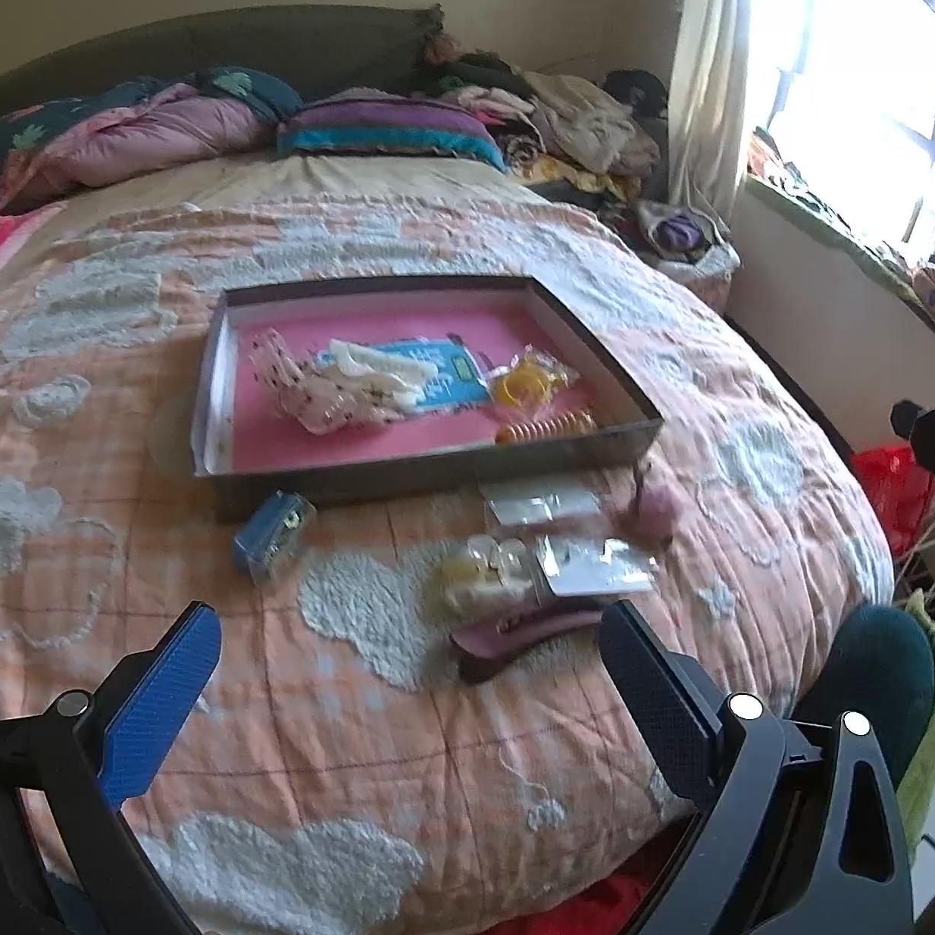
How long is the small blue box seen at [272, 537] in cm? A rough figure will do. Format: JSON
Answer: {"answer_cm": 5}
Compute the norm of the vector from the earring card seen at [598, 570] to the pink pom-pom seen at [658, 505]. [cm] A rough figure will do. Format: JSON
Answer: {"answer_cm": 6}
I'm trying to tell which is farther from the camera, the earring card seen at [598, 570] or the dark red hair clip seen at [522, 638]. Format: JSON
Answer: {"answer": "earring card"}
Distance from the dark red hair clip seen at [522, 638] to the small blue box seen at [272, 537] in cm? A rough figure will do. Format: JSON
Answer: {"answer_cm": 13}
